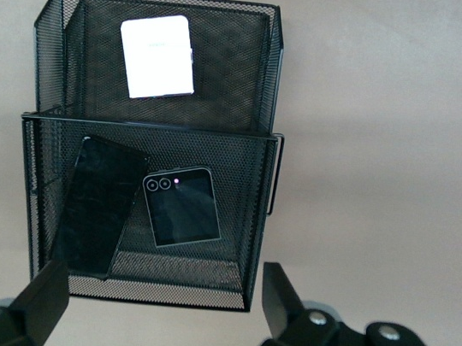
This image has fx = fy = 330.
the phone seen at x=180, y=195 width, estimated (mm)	71
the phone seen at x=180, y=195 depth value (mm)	343
